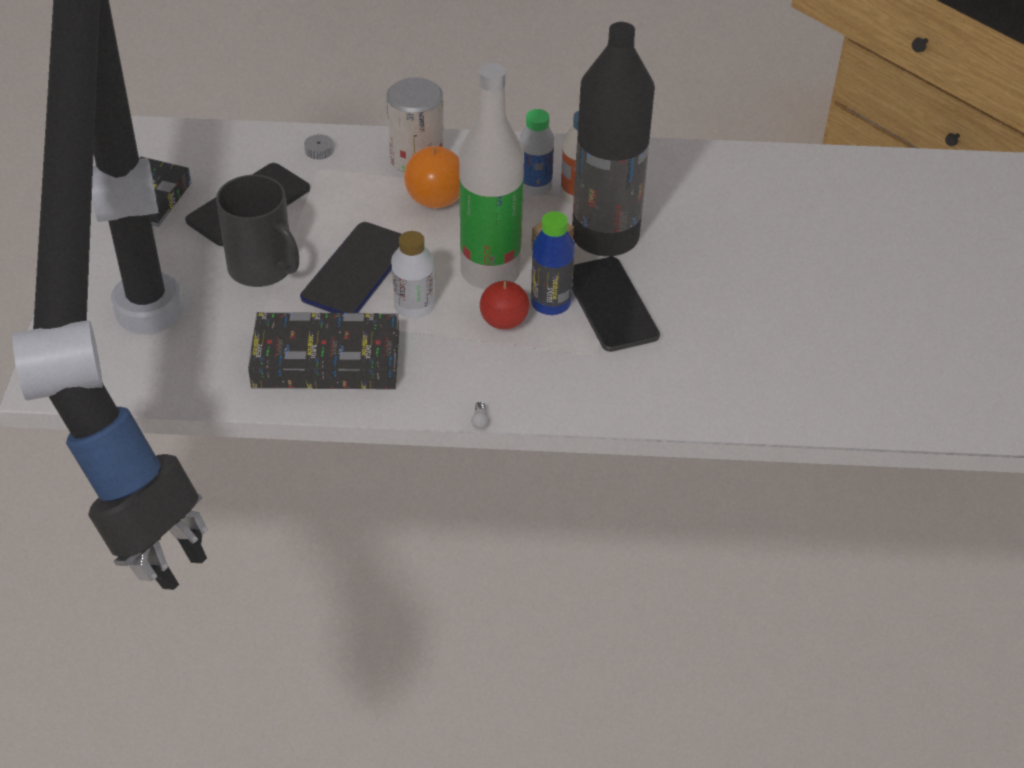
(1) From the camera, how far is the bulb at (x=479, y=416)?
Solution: roughly 1.76 m
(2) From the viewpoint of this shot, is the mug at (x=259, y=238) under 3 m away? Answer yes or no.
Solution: yes
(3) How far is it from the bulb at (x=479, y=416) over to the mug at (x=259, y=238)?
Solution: roughly 0.36 m
